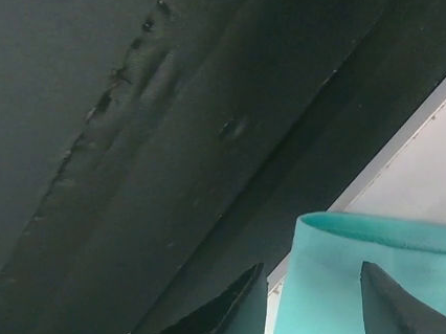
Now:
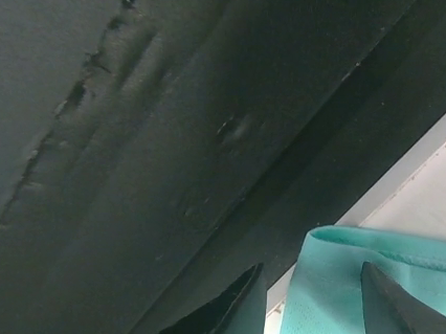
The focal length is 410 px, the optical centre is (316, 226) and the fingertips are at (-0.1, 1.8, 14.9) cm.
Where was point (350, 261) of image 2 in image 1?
[339, 245]
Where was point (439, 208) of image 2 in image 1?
[412, 193]
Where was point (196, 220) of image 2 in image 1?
[202, 209]
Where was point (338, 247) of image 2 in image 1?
[327, 232]
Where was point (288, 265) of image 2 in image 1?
[284, 253]
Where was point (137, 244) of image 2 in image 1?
[152, 232]
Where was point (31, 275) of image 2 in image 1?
[60, 263]
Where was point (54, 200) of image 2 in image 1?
[82, 194]
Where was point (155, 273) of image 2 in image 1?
[167, 260]
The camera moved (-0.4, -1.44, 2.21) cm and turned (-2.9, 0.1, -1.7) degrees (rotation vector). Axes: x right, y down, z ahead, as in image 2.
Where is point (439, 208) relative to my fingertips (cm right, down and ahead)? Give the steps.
Same point in image 1: (412, 193)
Lens distortion: small
Corrected for the turn = (412, 193) rotated by (2.9, -0.1, 1.7) degrees = (413, 175)
Shift in y = 175 - 208 = -33 px
Pixels from centre = 175 - 226 = -51 px
Depth = (focal length * move down - pixels from centre * move ahead) / shift = (410 * (-1.44) - (-51) * 2.21) / (-33) = (-590.4 - (-112.71)) / (-33) = -477.69 / (-33) = 14.5 cm
Right of the camera = (x - centre x) * depth / focal length = (439 - 316) * 14.5 / 410 = 4.3 cm
Down from the camera = (y - centre y) * depth / focal length = (208 - 226) * 14.5 / 410 = -0.6 cm
From the fingertips = (right, down, depth) - fingertips = (4.3, -0.6, 14.5) - (-0.1, 1.8, 14.9) = (4.4, -2.4, -0.4) cm
Between the fingers? no
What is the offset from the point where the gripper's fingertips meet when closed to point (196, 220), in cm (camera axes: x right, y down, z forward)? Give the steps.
Same point in image 1: (202, 209)
Lens distortion: small
Corrected for the turn = (202, 209) rotated by (2.9, -0.1, 1.7) degrees = (202, 185)
Shift in y = 185 - 220 = -35 px
Pixels from centre = 185 - 226 = -41 px
Depth = (focal length * move down - pixels from centre * move ahead) / shift = (410 * (-1.44) - (-41) * 2.21) / (-35) = (-590.4 - (-90.61)) / (-35) = -499.79 / (-35) = 14.3 cm
Right of the camera = (x - centre x) * depth / focal length = (196 - 316) * 14.3 / 410 = -4.2 cm
Down from the camera = (y - centre y) * depth / focal length = (220 - 226) * 14.3 / 410 = -0.2 cm
From the fingertips = (right, down, depth) - fingertips = (-4.2, -0.2, 14.3) - (-0.1, 1.8, 14.9) = (-4.1, -2.0, -0.6) cm
Between the fingers? maybe
